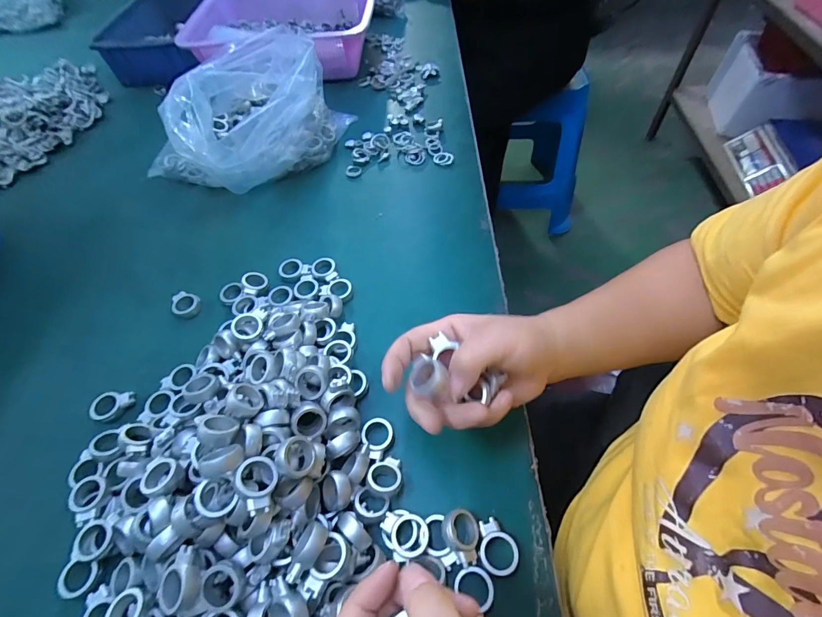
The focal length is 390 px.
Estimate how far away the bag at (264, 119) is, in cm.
49.9
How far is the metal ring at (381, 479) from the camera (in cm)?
30.0
